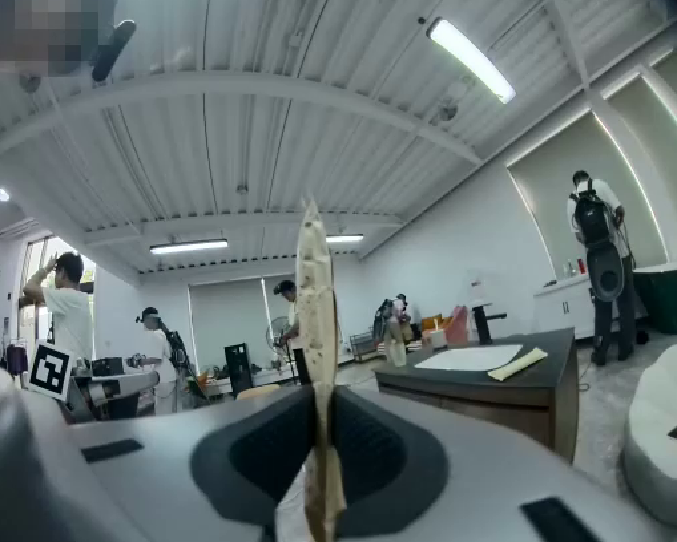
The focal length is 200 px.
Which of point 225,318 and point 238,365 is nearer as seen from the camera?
point 238,365

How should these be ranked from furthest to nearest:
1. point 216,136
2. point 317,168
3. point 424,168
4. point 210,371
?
point 210,371, point 424,168, point 317,168, point 216,136

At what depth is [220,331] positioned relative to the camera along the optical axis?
12.845 ft

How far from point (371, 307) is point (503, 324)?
3.29 m

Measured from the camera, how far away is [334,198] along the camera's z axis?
308.7 centimetres

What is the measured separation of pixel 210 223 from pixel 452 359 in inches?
123.15

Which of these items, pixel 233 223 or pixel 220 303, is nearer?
pixel 233 223

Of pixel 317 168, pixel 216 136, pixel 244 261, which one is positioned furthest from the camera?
pixel 244 261

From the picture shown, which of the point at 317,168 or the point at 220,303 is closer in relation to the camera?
the point at 317,168

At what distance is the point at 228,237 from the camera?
327.6 centimetres

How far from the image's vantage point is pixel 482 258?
9.320 ft

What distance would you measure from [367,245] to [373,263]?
515 millimetres

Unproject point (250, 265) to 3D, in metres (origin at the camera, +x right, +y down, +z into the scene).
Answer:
(-2.071, -0.160, 4.498)

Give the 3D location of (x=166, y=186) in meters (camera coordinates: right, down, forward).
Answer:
(-1.992, -1.036, 1.831)

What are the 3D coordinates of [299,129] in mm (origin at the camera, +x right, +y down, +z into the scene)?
(-372, -1432, 1789)

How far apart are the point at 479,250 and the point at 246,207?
3632 millimetres

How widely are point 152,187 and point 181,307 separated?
2.86 metres

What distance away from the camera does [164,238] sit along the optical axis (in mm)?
2672

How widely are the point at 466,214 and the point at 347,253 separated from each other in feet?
10.48

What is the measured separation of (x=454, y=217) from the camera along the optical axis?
3.22 metres

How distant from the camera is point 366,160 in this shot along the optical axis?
242.8 cm

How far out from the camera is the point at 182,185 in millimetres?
1924

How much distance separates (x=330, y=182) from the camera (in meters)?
2.71
